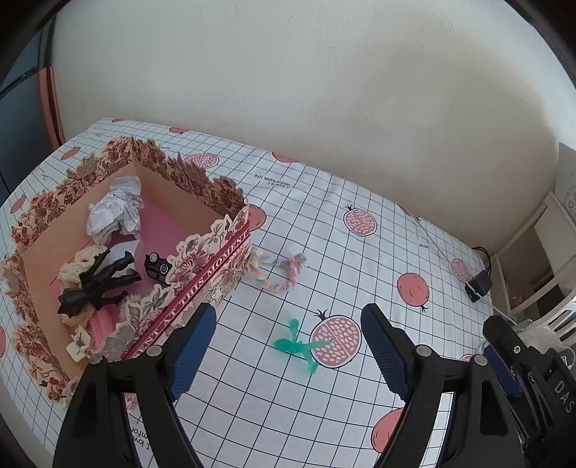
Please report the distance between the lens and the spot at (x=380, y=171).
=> 457 millimeters
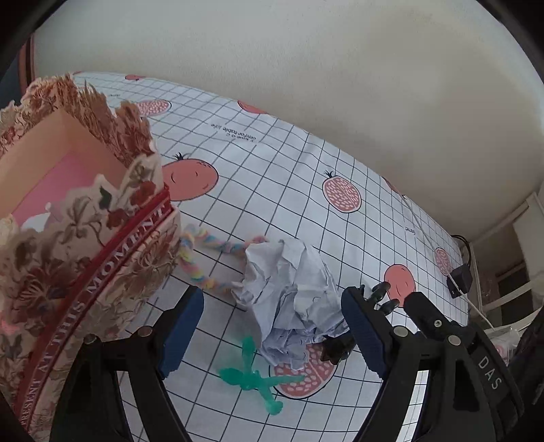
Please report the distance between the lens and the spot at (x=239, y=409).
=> 117 millimeters
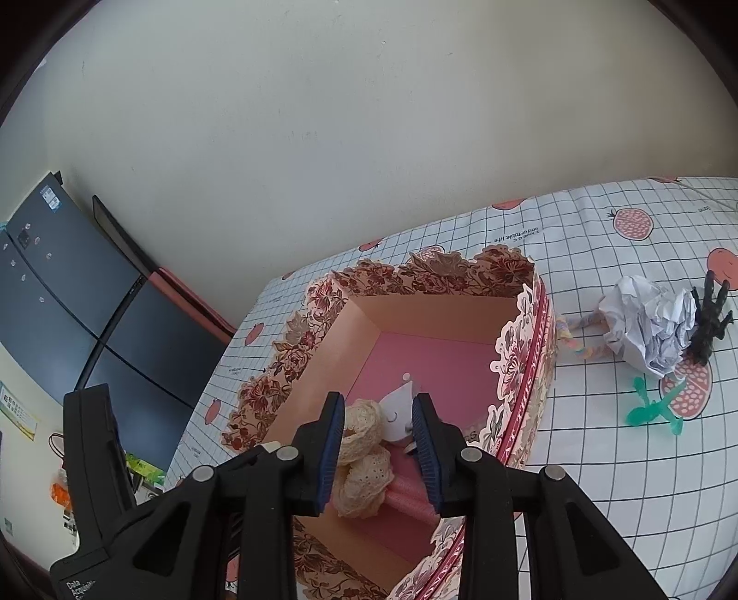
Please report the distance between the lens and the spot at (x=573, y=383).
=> 193 millimeters
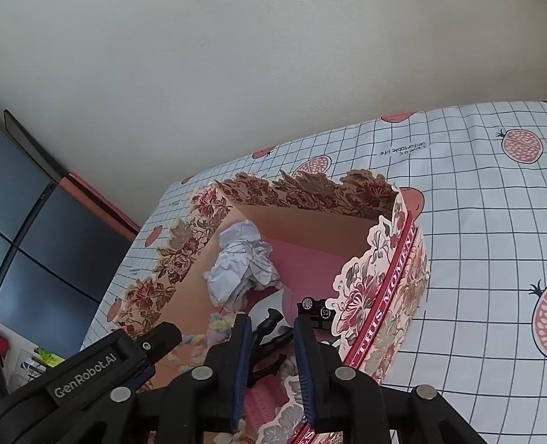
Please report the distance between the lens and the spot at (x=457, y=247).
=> 208 millimeters
